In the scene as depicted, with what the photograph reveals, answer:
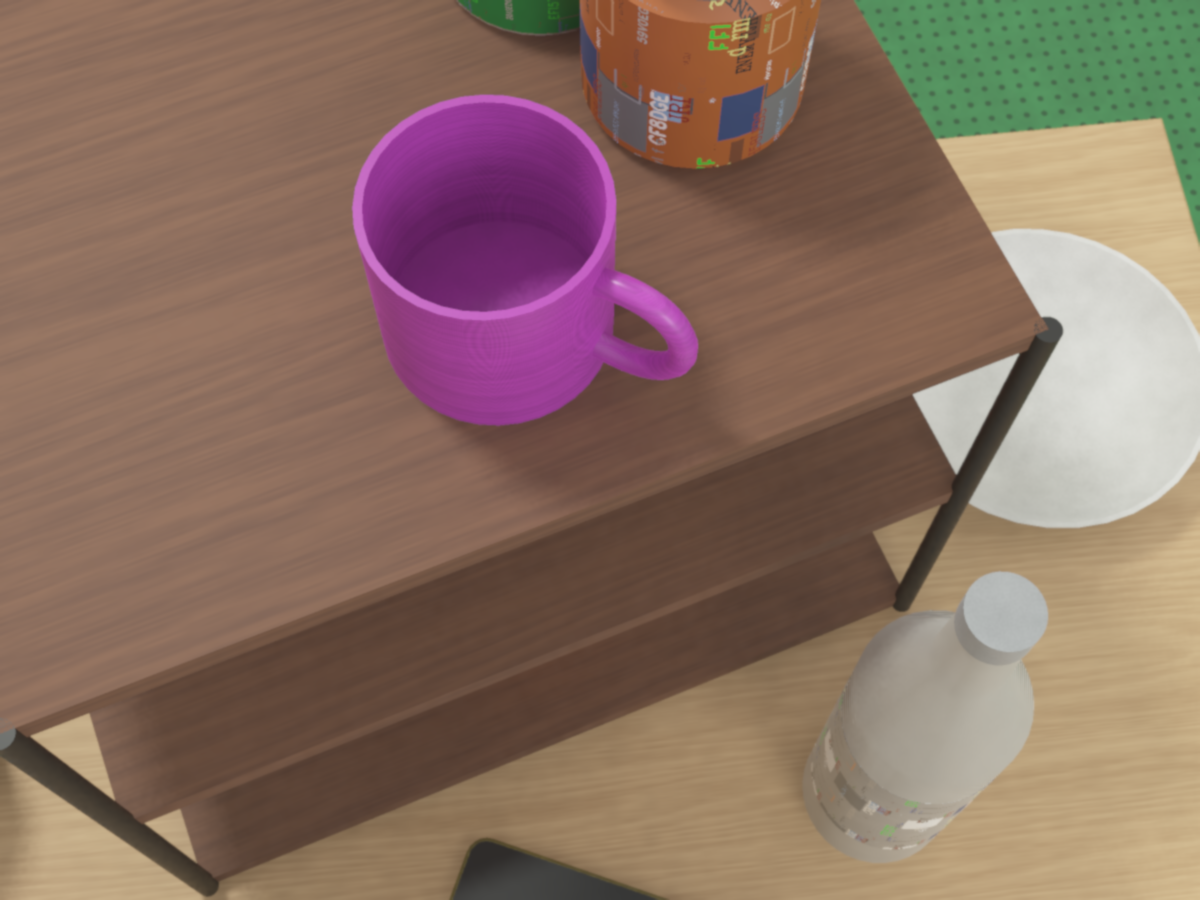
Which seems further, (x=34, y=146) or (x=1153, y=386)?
(x=1153, y=386)

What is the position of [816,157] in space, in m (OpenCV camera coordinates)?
(0.084, -0.114, 0.637)

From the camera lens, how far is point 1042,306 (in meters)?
0.966

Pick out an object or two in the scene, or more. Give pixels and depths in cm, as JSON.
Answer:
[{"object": "bowl", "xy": [1088, 395], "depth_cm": 94.7}, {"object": "mug", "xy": [496, 245], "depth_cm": 61.6}]

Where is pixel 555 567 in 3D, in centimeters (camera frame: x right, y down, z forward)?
(-2.0, 5.2, 73.2)

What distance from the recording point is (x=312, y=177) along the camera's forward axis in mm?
633

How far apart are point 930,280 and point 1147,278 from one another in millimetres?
381

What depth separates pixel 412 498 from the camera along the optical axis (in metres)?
0.579

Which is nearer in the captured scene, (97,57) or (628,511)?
(97,57)

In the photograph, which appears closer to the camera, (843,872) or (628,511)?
(628,511)

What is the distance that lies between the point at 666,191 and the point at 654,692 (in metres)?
0.328

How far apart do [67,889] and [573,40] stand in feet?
1.650

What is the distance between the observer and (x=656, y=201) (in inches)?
24.74

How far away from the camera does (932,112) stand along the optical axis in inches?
80.09

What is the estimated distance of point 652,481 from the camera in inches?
22.91

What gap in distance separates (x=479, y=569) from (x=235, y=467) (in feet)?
0.566

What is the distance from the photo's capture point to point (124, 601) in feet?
1.850

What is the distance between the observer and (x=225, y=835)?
2.745 ft
